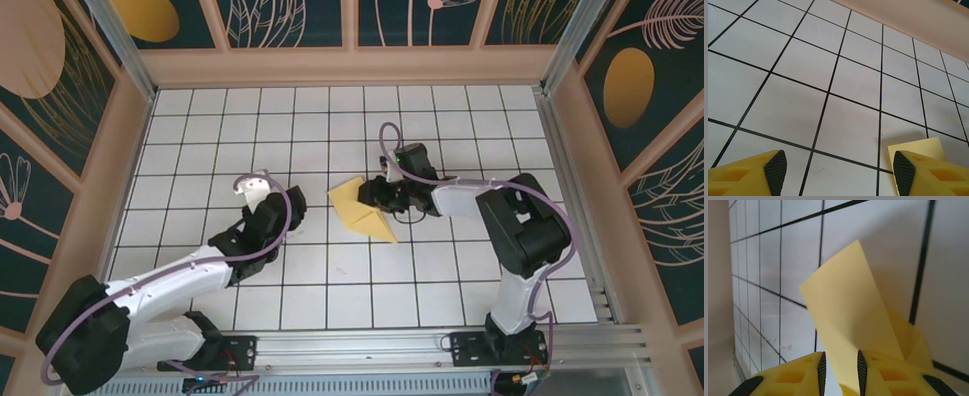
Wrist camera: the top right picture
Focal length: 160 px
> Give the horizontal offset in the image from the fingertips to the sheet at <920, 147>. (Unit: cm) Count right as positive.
+12.2
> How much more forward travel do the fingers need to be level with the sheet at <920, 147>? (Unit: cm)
11.6
